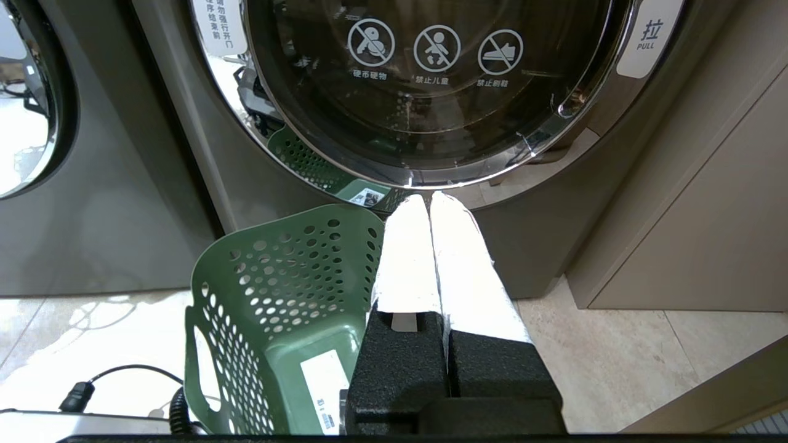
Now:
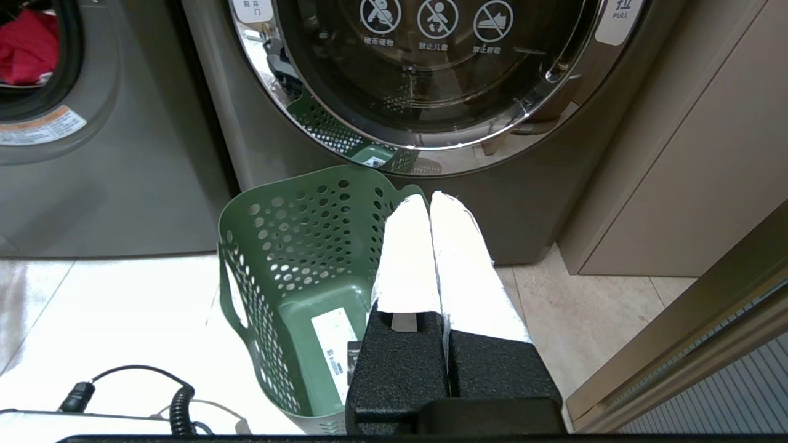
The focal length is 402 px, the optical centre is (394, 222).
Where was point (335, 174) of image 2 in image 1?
[323, 213]
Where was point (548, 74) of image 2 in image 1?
[560, 107]
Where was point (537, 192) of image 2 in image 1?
[546, 228]
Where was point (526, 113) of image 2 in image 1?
[533, 149]
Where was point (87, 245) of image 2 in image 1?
[57, 283]
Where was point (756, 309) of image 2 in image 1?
out of view
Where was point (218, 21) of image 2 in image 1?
[185, 54]
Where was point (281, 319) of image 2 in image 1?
[268, 364]
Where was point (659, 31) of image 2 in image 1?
[688, 60]
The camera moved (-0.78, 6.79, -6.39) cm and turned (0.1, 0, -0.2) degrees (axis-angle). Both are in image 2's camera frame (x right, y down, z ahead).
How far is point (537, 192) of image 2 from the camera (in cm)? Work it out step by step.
Match in image 1: (546, 228)
Lens distortion: small
Without the rotation = (546, 228) rotated by (-0.1, 0, 0.2) degrees = (546, 229)
Shift in y = 229 - 192 = 37 px
Pixels from centre = 229 - 222 = 7 px
Depth = (focal length · move down - pixels from centre · move ahead) / shift = (402 · 6.79 - 7 · (-6.39)) / 37 = (2729.58 - (-44.73)) / 37 = 2774.31 / 37 = 75.0 cm
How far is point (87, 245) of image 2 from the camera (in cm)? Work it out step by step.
Match in image 1: (57, 283)
Lens distortion: small
Without the rotation = (57, 283) rotated by (-0.1, 0, 0.2) degrees = (57, 283)
Shift in y = 283 - 245 = 38 px
Pixels from centre = 283 - 222 = 61 px
Depth = (focal length · move down - pixels from centre · move ahead) / shift = (402 · 6.79 - 61 · (-6.39)) / 38 = (2729.58 - (-389.79)) / 38 = 3119.37 / 38 = 82.1 cm
